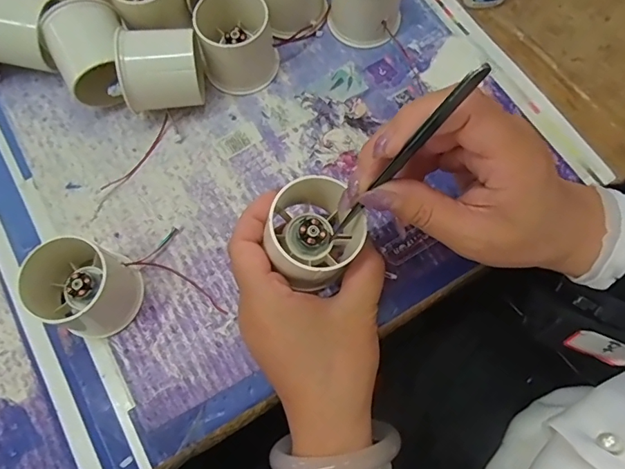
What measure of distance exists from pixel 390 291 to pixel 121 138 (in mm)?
226

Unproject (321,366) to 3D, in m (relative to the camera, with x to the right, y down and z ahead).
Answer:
(0.005, 0.066, 0.230)

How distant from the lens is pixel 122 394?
0.29 meters

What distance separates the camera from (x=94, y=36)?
30.9cm

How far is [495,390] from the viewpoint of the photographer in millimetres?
295

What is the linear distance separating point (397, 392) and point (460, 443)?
46mm

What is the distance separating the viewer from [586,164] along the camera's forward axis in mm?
324

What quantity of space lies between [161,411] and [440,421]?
0.566 ft

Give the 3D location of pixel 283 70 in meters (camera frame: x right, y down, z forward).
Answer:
(-0.023, -0.127, 0.356)

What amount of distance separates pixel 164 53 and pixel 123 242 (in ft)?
0.43

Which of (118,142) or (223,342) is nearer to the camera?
(223,342)

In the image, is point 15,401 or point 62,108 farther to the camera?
point 62,108

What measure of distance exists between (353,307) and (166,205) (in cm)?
16.0

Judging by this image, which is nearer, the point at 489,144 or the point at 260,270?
the point at 489,144

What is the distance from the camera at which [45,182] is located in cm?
33.2

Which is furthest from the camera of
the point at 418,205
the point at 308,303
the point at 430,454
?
the point at 430,454

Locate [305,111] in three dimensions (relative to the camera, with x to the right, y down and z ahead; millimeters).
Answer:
(-5, -92, 345)

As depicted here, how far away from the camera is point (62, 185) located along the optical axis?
33.2cm

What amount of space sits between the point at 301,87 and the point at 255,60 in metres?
0.04

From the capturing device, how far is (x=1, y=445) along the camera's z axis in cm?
27.8

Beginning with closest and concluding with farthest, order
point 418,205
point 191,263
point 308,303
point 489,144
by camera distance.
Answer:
1. point 489,144
2. point 418,205
3. point 308,303
4. point 191,263

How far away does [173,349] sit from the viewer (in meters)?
0.30

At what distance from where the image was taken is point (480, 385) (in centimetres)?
29.6
